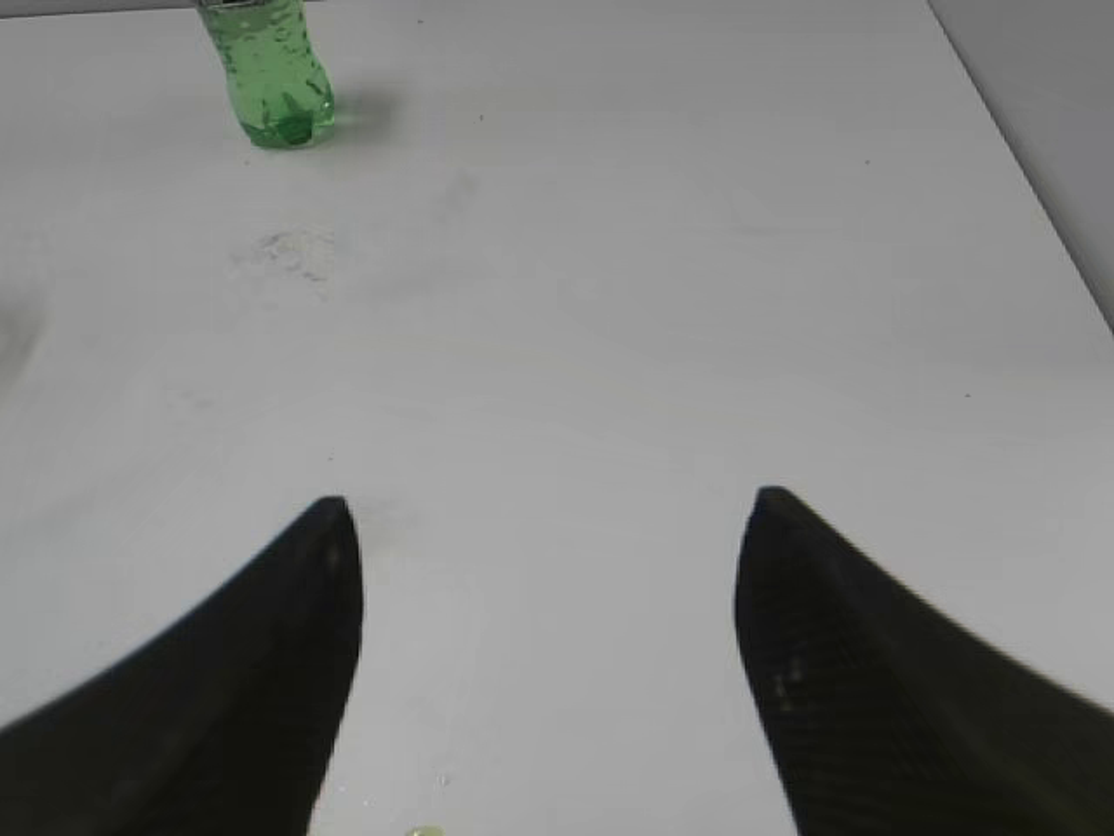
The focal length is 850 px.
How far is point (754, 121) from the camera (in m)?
0.536
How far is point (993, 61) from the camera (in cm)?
54.9
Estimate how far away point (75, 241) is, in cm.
48.6
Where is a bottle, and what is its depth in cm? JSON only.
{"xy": [281, 91], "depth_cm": 50.5}
